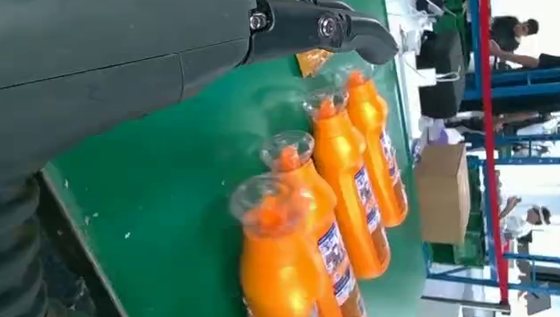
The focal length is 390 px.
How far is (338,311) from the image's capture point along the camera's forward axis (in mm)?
437

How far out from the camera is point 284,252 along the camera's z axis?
34.1 centimetres

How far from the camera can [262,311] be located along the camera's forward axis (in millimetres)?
344

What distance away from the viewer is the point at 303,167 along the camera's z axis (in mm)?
406

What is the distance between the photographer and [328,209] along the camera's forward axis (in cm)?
42.0

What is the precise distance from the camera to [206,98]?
36.1 centimetres

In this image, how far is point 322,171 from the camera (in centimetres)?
49.6
